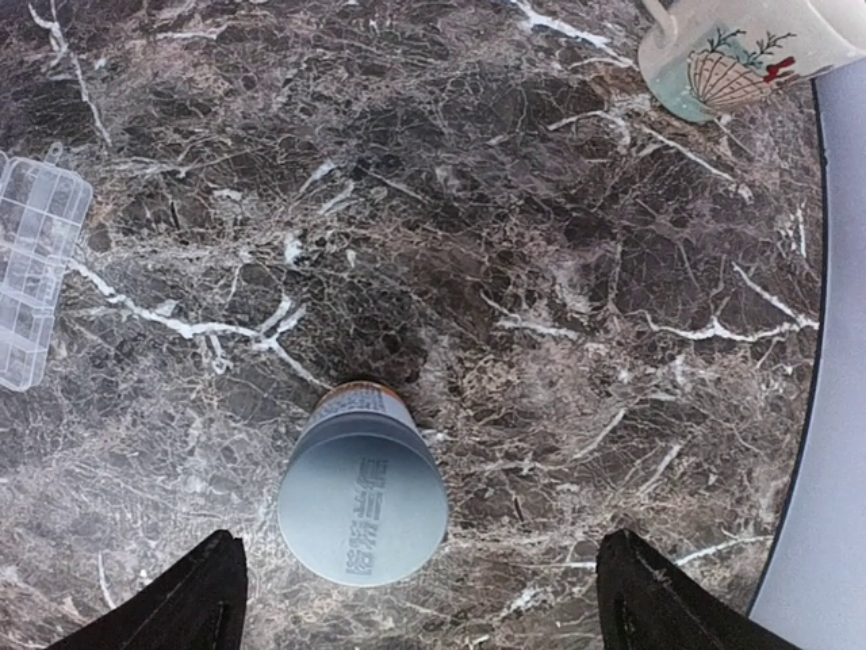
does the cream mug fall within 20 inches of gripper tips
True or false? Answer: true
